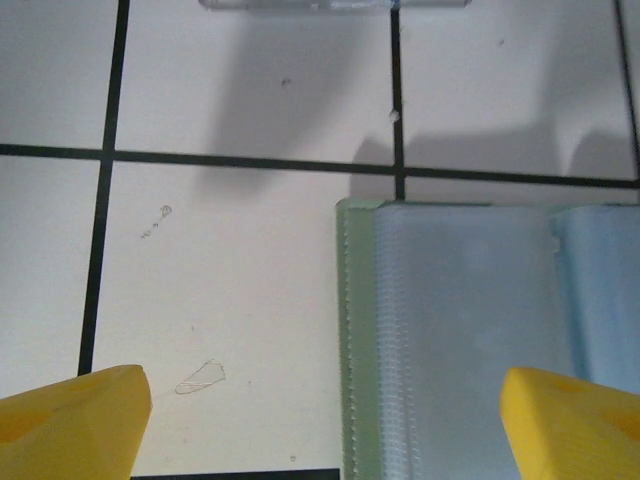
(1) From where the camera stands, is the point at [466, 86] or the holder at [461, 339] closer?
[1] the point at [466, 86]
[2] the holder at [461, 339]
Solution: 2
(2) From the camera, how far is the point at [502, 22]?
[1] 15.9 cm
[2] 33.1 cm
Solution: 1
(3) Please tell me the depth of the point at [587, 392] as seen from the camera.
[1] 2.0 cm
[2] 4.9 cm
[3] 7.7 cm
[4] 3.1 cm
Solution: 3
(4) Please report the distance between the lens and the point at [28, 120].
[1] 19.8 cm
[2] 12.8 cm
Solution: 2
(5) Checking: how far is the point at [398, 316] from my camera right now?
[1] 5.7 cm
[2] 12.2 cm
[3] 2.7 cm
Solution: 2
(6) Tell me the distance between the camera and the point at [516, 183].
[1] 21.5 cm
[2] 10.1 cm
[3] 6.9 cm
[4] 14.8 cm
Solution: 4
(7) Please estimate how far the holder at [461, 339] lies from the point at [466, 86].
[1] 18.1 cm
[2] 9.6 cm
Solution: 2
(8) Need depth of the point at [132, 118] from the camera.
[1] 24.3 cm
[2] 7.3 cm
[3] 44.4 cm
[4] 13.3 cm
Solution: 4
